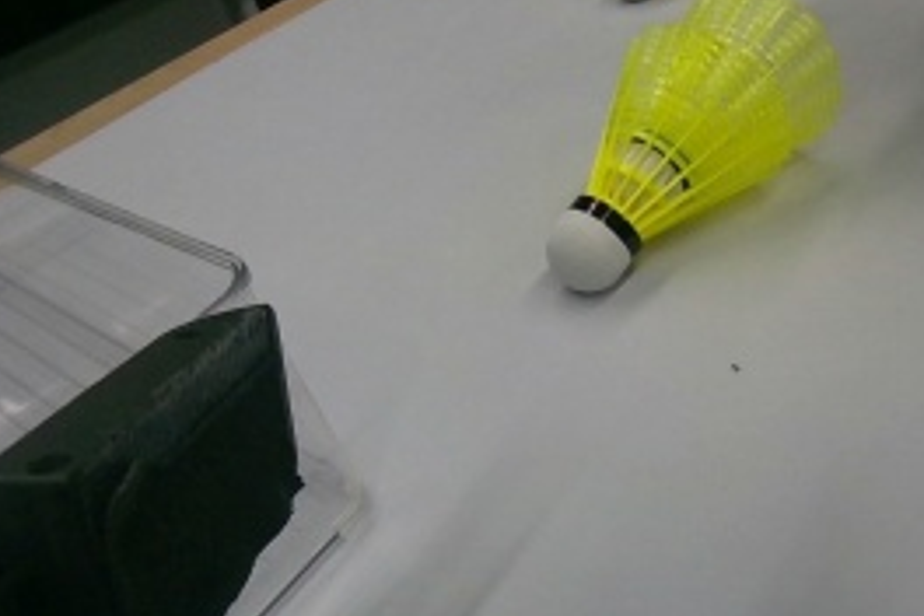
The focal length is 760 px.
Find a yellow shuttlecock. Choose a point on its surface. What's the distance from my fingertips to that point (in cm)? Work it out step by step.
Where the fingertips would meet: at (642, 388), depth ≈ 11.2 cm
Yellow shuttlecock: at (726, 89), depth ≈ 24.2 cm
Forward = object depth − fingertip depth = 24.2 − 11.2 = 13.0 cm
Right of the fingertips ≈ 3.9 cm
Down from the fingertips ≈ -9.3 cm
Distance = √(forward² + right² + down²) = √(13.0² + 3.9² + (-9.3)²) = 16.5 cm
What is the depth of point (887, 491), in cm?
18.1
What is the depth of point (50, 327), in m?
0.28
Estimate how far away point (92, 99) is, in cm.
157.9
